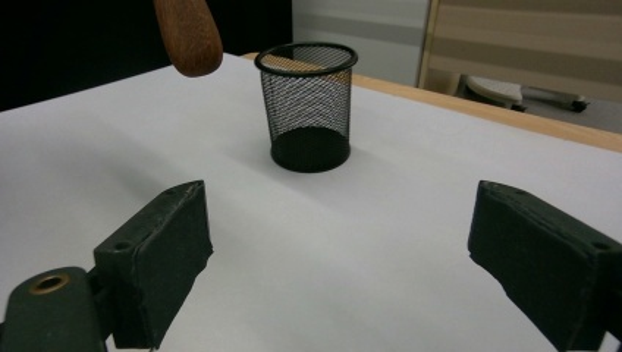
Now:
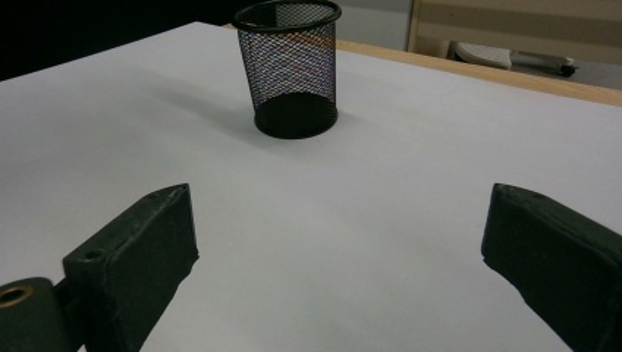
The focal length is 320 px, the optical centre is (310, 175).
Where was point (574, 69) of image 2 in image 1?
[585, 105]
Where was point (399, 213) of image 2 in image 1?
[408, 251]
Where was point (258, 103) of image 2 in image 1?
[275, 135]
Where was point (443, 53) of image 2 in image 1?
[454, 87]
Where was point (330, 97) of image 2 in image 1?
[344, 133]
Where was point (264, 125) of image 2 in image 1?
[280, 158]
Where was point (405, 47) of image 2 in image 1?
[416, 82]
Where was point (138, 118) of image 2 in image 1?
[161, 144]
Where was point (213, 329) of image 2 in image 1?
out of view
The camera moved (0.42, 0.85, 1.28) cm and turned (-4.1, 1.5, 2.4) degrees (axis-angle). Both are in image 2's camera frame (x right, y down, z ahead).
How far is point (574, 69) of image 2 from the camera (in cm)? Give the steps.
Match in image 1: (585, 105)
Lens distortion: small
With the camera's turn undone = (585, 105) rotated by (4.1, -1.5, -2.4) degrees = (572, 71)
Disparity in x = 572 - 574 = -2 px, too small to triangulate
Estimated depth: about 168.4 cm
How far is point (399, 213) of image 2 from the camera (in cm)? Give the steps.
Match in image 1: (408, 251)
Lens distortion: small
With the camera's turn undone = (408, 251) rotated by (4.1, -1.5, -2.4) degrees = (400, 223)
Disparity in y = 223 - 213 = 10 px
Pixels from centre = 223 - 175 = 48 px
Depth = (focal length * move down - pixels from centre * move ahead) / disparity = (320 * 0.85 - 48 * 1.28) / 10 = (272 - 61.44) / 10 = 210.56 / 10 = 21.1 cm
